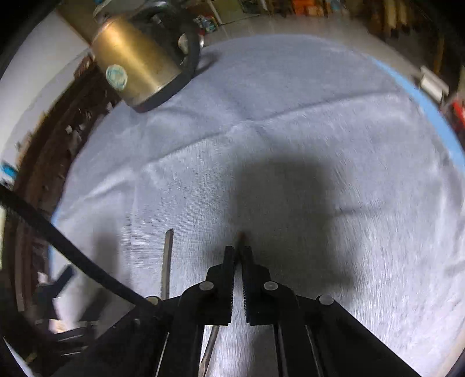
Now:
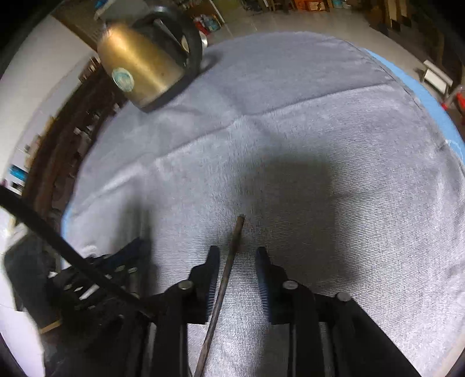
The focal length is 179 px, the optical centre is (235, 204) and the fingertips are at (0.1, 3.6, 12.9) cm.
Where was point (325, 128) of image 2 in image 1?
[331, 137]
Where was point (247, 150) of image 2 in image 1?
[247, 158]
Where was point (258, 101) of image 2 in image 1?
[260, 105]
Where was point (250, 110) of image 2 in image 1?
[251, 115]
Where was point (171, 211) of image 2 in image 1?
[163, 222]
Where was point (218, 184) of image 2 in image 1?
[215, 194]
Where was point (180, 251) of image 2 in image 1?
[175, 266]
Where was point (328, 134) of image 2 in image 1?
[334, 144]
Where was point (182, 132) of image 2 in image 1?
[176, 135]
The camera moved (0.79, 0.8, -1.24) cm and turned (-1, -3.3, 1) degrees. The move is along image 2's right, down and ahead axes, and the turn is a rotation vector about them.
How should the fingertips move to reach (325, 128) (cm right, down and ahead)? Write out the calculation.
Same point in image 1: (331, 137)
Lens distortion: large, but it mostly cancels out here
Corrected for the turn = (331, 137) rotated by (1, 3.3, -1) degrees = (344, 129)
Shift in x = 344 - 325 = 19 px
Pixels from centre = 344 - 235 = 109 px
Depth = (focal length × move right - pixels from centre × move ahead) / shift = (179 × 0.79 - 109 × (-1.24)) / 19 = (141.41 - (-135.16)) / 19 = 276.57 / 19 = 14.6 cm
Right of the camera ≈ 8.7 cm
Down from the camera ≈ -7.4 cm
From the fingertips = (right, down, depth) - fingertips = (8.7, -7.4, 14.6) - (0.1, 3.6, 12.9) = (8.6, -11.0, 1.7) cm
Between the fingers? no
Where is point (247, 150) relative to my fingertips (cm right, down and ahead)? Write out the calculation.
Same point in image 1: (247, 158)
Lens distortion: small
Corrected for the turn = (247, 158) rotated by (1, 3.3, -1) degrees = (257, 154)
Shift in x = 257 - 247 = 10 px
Pixels from centre = 257 - 235 = 22 px
Depth = (focal length × move right - pixels from centre × move ahead) / shift = (179 × 0.79 - 22 × (-1.24)) / 10 = (141.41 - (-27.28)) / 10 = 168.69 / 10 = 16.9 cm
Right of the camera ≈ 1.2 cm
Down from the camera ≈ -5.2 cm
From the fingertips = (right, down, depth) - fingertips = (1.2, -5.2, 16.9) - (0.1, 3.6, 12.9) = (1.1, -8.8, 4.0) cm
Between the fingers? no
